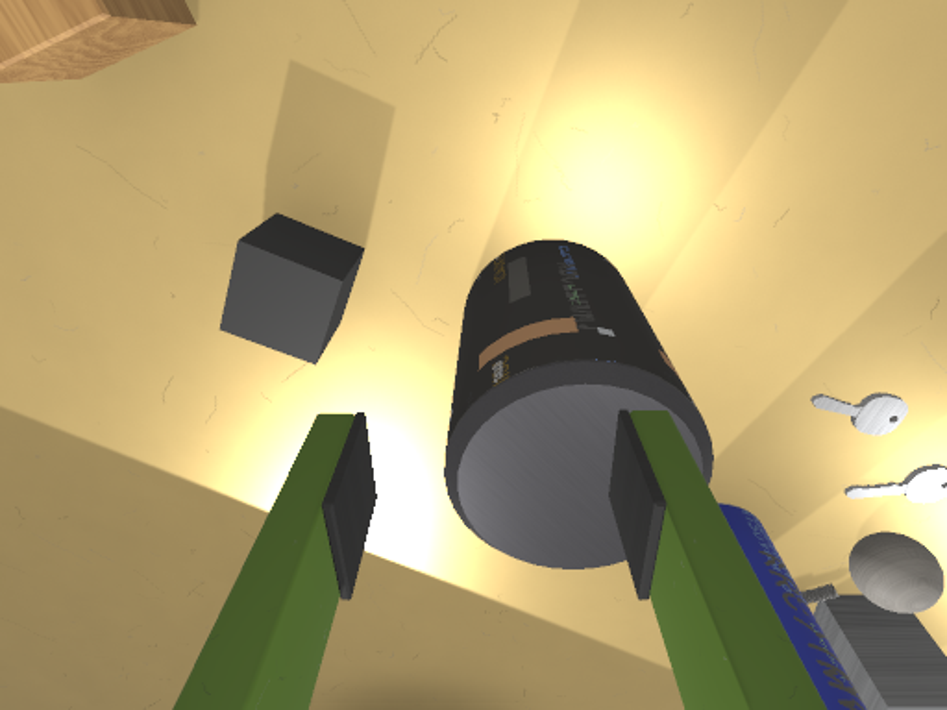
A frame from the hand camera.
Give the distance from the end effector fingertips to the bolt. (in meters) Leave out the unit.
0.310
tell me up or down in the wrist image to point at the block at (x=885, y=653)
down
lateral delta fingertips to the key at (x=912, y=485)
(in meters)
0.219 to the right
Give me the fingertip distance to the key at (x=868, y=411). (in meters) Leave out the unit.
0.238
